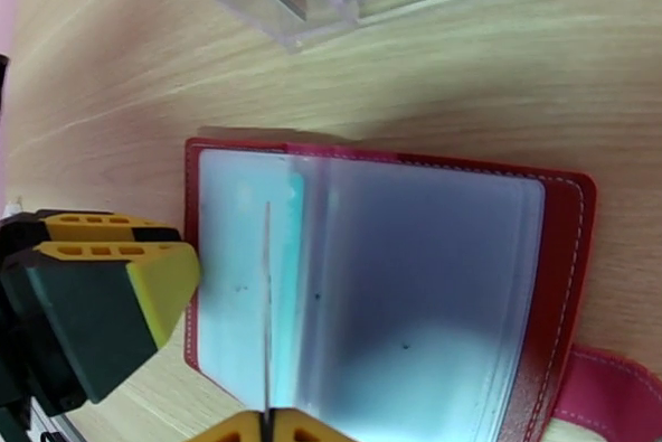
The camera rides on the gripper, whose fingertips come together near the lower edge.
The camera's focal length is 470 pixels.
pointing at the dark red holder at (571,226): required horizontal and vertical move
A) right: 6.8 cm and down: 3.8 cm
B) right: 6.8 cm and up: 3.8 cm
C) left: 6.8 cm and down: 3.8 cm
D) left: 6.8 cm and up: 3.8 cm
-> B) right: 6.8 cm and up: 3.8 cm
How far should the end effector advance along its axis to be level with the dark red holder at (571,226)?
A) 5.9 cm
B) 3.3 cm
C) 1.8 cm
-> C) 1.8 cm
